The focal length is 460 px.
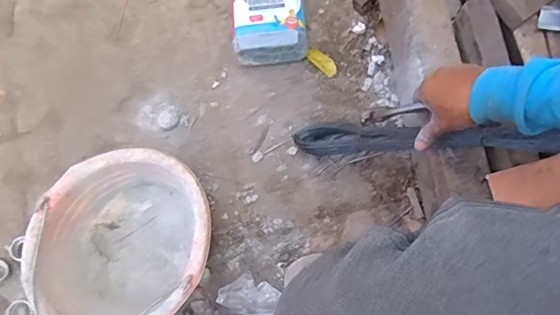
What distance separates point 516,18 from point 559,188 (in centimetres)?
30.2

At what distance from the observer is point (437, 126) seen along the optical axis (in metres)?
0.555

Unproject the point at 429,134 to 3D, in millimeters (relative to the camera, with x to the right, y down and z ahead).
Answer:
(193, -29, 576)

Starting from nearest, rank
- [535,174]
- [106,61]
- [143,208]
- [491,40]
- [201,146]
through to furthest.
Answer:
1. [535,174]
2. [491,40]
3. [143,208]
4. [201,146]
5. [106,61]

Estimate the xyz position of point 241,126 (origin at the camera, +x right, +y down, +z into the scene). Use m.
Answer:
(-0.064, -0.052, 0.839)

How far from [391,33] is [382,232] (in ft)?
1.839

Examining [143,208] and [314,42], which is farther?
[314,42]

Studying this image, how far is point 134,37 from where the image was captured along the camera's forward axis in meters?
0.923

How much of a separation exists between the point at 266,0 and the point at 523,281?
0.659 m

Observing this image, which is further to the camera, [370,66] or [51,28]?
[51,28]

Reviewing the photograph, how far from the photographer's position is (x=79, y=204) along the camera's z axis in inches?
27.27

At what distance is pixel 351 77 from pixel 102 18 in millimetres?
483

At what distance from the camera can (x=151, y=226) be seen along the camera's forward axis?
75.0cm

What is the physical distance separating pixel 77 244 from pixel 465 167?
1.910 ft

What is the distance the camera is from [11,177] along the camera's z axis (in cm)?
86.2

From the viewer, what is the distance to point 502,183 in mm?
600

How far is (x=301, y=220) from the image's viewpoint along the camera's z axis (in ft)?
2.520

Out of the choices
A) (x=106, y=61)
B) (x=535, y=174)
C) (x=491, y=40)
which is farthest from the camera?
(x=106, y=61)

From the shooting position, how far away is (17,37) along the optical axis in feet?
3.147

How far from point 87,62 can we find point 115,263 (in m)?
0.398

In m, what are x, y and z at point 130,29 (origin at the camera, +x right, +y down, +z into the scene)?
(-0.272, -0.233, 0.928)

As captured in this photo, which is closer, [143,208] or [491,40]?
[491,40]

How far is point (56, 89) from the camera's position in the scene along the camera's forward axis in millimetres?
916
